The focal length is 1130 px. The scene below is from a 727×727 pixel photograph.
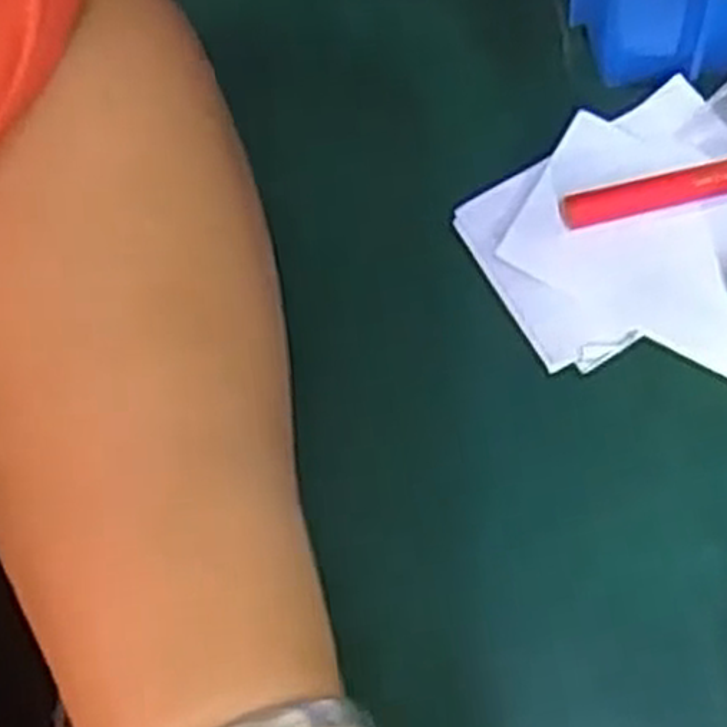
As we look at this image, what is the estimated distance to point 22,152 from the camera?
0.237m

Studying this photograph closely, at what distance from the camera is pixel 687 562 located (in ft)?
0.854

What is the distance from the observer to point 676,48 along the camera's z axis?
30.3 cm

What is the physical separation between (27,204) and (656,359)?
154mm

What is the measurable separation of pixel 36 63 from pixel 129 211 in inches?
1.37

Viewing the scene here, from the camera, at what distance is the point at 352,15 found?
340 millimetres

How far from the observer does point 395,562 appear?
0.274 metres

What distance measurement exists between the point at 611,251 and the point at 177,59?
119 millimetres

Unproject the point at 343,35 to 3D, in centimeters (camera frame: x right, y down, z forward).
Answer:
(-0.6, -10.0, 33.8)

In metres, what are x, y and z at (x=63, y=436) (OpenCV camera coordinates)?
(-0.056, 0.013, 0.223)

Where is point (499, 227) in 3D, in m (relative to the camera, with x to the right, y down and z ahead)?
(0.036, -0.036, 0.296)

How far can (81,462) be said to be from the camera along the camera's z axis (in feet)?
0.726

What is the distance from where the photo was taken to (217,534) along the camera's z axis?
21.7 centimetres

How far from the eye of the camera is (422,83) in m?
0.324

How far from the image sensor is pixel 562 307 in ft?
0.940

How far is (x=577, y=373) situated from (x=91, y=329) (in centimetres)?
12.1
